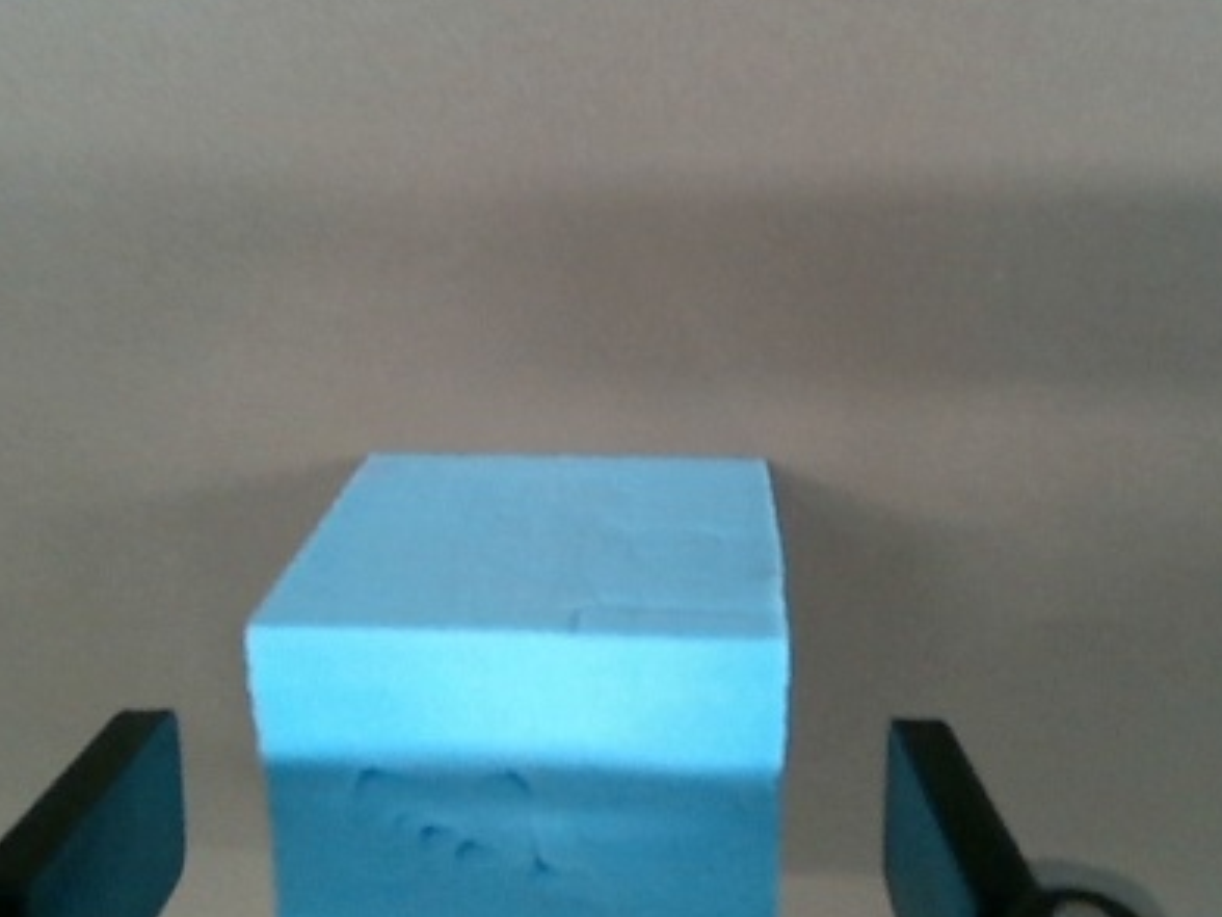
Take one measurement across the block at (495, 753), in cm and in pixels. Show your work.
Real size ≈ 5.7 cm
Opposite edges: (260, 753), (784, 753)
Size in pixels = 784 - 260 = 524 px
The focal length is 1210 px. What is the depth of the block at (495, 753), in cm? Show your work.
Depth = focal length · real size / size in pixels = 1210 · 5.7 / 524 = 13.2 cm
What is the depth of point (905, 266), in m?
0.175
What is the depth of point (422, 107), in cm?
17.3
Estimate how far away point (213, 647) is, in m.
0.193
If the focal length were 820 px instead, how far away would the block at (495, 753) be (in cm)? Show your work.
Depth = focal length · real size / size in pixels = 820 · 5.7 / 524 = 8.9 cm
